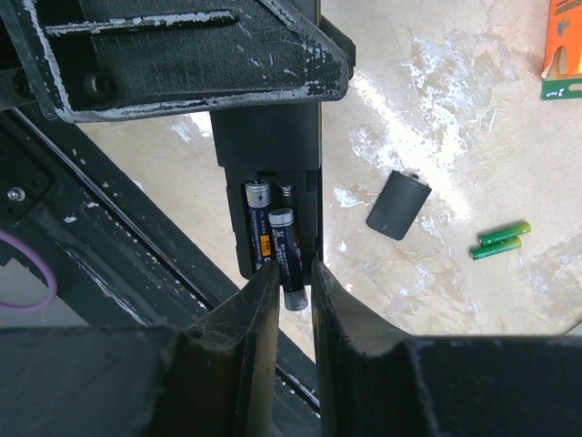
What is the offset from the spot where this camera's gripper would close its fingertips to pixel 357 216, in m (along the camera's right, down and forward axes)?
(0.056, -0.025, 0.182)

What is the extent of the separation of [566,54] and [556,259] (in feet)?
0.59

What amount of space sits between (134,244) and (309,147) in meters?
0.29

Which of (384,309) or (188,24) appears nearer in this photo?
(188,24)

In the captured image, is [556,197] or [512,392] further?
[556,197]

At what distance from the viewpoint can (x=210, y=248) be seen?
1.148 ft

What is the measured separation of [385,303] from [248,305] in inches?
11.25

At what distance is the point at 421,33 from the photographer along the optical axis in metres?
0.28

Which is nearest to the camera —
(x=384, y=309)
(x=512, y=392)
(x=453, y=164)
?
(x=512, y=392)

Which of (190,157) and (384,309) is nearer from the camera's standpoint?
(190,157)

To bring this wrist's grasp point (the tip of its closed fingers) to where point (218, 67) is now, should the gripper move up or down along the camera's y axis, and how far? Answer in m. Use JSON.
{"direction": "up", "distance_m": 0.063}

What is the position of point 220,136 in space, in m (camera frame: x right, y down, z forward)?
(-0.027, -0.031, 0.125)

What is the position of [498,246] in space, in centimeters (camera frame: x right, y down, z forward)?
(18.2, 2.0, 32.2)

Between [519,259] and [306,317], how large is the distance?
21.2cm

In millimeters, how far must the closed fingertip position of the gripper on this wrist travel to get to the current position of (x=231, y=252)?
211

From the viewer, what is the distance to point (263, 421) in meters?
0.08

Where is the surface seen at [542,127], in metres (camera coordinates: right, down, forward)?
(0.206, -0.082, 0.298)

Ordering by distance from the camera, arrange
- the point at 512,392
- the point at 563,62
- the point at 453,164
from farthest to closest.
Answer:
the point at 453,164 > the point at 563,62 > the point at 512,392

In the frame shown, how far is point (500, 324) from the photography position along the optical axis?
354 mm

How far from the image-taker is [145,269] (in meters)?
0.36

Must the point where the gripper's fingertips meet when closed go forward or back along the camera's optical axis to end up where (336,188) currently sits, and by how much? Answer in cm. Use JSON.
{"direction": "forward", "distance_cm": 17.6}

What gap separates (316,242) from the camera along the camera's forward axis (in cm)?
14.3

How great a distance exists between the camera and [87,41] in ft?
0.33

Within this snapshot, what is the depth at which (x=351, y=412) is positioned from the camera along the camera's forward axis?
54 millimetres

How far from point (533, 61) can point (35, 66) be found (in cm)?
33.4

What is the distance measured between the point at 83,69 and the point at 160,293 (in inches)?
11.69

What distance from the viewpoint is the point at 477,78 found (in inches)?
11.45
